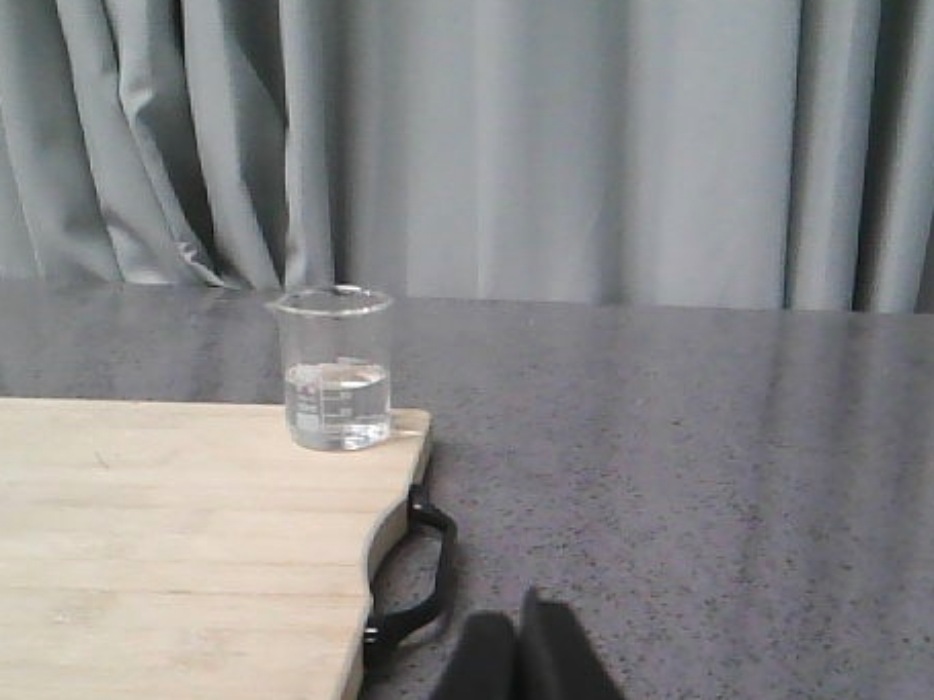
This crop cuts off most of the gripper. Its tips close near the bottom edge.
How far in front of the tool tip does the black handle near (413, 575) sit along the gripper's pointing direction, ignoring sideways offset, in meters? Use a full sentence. The black handle near (413, 575) lies ahead of the gripper tips, along the gripper axis, by 0.214 meters.
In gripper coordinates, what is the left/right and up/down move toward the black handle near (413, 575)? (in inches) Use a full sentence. It's 1.5 inches to the left and 4.3 inches down in the gripper's frame.
